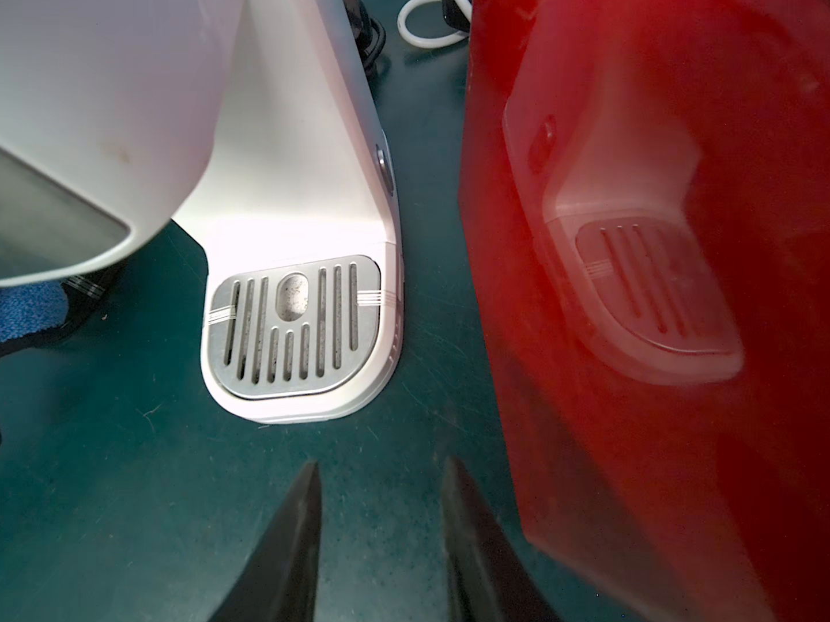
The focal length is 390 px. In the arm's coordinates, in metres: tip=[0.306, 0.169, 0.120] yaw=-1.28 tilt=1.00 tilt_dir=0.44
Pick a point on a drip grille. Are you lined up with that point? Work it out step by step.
Drip grille: pixel (299, 326)
Where the gripper would land if it went straight down: (420, 510)
Offset right in the picture ≈ -0.061 m
Offset up in the picture ≈ 0.083 m
Picture right, in the arm's axes = (cos(yaw), sin(yaw)) = (cos(-1.28), sin(-1.28)) = (0.287, -0.958)
Picture up, in the arm's axes = (-sin(yaw), cos(yaw)) = (0.958, 0.287)
Move = offset right × picture right + offset up × picture up = -0.061 × (0.287, -0.958) + 0.083 × (0.958, 0.287) = (0.062, 0.082) m
Target = tip + move = (0.306, 0.169) + (0.062, 0.082) = (0.368, 0.251) m
Distance to move = √(0.062² + 0.082²) = 0.103 m
Lined up (within 0.02 m)? 0.103 ≥ 0.02, so no
